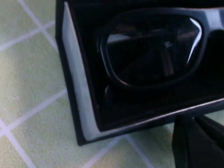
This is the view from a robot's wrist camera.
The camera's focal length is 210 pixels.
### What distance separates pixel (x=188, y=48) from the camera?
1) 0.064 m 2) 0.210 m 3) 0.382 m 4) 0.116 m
4)

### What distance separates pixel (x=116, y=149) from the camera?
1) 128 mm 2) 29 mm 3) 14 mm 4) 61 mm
1)

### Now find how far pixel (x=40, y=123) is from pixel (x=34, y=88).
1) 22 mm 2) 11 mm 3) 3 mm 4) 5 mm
1)

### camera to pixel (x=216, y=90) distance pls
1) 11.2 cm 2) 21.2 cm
1)

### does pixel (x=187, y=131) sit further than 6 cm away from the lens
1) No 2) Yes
2)

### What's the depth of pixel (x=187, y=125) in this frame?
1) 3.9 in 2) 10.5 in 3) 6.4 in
1)

